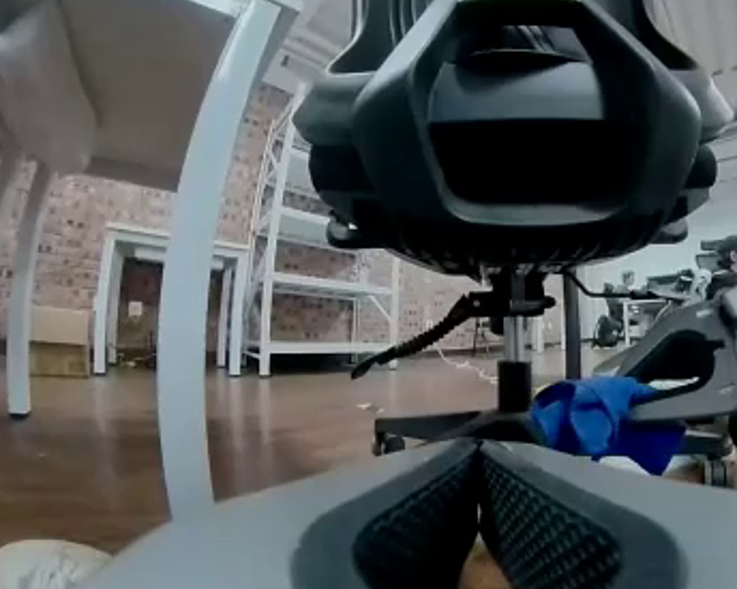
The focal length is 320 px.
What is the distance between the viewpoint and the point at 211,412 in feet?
3.507

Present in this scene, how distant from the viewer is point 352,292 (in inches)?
102.53

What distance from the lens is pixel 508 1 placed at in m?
0.189

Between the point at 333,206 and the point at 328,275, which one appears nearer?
the point at 333,206

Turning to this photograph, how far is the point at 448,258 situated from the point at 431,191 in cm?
7.2

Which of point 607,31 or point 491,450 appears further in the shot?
point 607,31

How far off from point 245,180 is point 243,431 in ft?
7.415

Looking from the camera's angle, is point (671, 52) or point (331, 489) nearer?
point (331, 489)

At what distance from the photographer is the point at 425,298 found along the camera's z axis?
138.24 inches

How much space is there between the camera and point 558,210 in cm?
19.8

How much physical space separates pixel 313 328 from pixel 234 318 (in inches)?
35.92

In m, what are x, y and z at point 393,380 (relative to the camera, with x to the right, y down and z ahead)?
(0.134, 0.513, 1.922)

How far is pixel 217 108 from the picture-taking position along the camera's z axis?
363 mm

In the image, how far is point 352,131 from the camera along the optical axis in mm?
230

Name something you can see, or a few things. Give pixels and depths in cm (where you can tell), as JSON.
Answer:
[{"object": "black high-backed office chair", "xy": [506, 58], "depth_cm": 18.8}, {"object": "brown wooden plank floor", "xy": [5, 444]}]

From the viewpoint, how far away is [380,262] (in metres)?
3.116

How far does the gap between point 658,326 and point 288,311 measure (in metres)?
2.661

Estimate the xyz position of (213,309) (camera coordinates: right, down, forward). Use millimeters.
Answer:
(-1129, 111, 2387)
